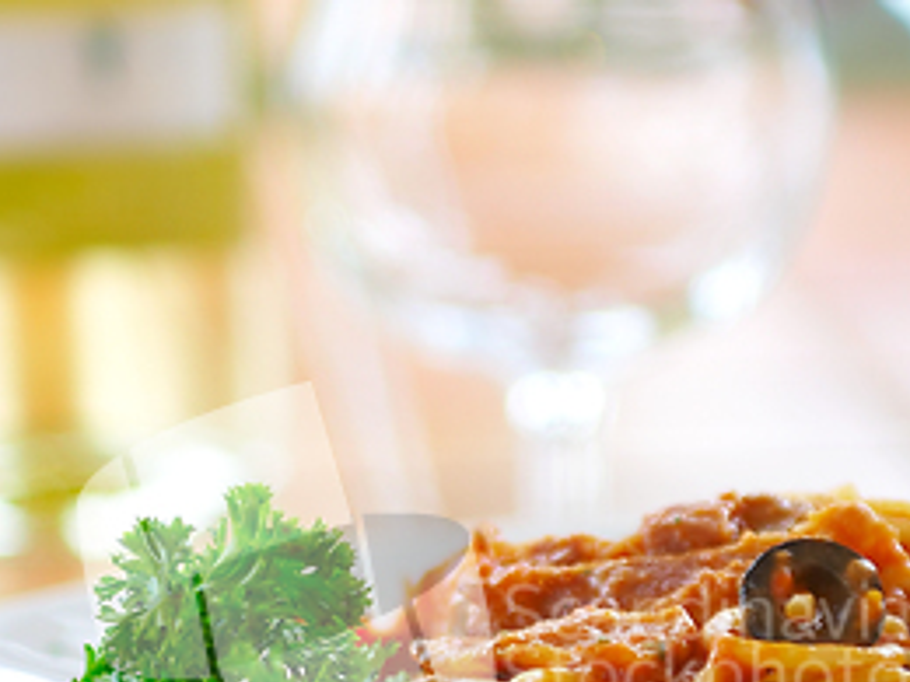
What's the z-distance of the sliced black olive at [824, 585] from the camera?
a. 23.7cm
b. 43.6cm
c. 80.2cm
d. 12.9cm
b
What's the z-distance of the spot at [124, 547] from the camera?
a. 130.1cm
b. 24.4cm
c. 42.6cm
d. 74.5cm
c
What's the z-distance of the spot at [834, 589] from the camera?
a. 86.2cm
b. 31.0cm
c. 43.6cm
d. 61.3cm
c
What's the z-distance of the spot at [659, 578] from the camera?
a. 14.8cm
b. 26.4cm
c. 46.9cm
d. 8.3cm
c
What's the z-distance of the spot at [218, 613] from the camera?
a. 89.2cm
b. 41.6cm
b
